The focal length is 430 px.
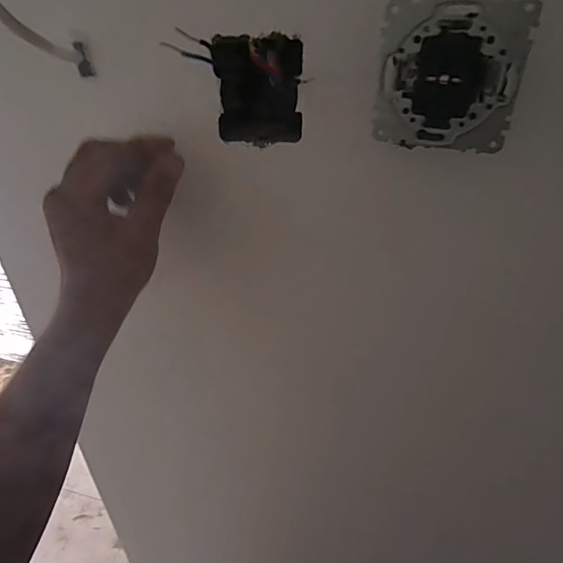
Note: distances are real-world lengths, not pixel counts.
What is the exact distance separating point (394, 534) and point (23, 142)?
0.982 meters

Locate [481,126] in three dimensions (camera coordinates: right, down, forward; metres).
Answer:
(0.106, -0.082, 0.234)

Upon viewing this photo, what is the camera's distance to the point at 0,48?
42.4 cm

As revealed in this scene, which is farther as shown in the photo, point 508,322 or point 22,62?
point 508,322

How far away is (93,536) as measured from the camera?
1.554 metres

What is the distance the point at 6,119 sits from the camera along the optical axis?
44.9 centimetres

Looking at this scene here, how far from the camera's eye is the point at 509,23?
0.208 metres

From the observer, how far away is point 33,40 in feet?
0.933

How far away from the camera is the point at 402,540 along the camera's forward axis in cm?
90.4

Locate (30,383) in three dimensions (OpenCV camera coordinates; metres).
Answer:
(-0.173, 0.070, 0.289)

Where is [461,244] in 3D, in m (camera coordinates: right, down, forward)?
(0.292, -0.059, 0.712)

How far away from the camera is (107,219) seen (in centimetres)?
28.2

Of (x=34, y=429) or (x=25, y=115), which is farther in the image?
(x=25, y=115)

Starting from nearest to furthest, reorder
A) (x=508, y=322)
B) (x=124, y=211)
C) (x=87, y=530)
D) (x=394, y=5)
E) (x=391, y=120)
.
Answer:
1. (x=394, y=5)
2. (x=391, y=120)
3. (x=124, y=211)
4. (x=508, y=322)
5. (x=87, y=530)

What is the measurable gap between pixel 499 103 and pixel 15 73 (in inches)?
18.41

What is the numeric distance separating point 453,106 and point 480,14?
0.042 m

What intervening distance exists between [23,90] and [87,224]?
0.295m

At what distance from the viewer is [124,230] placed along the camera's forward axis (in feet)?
0.947

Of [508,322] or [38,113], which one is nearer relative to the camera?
[38,113]

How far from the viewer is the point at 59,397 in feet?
0.979

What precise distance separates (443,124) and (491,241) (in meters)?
0.488

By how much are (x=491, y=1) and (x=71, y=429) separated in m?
0.360

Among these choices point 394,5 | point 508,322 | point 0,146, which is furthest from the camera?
point 508,322
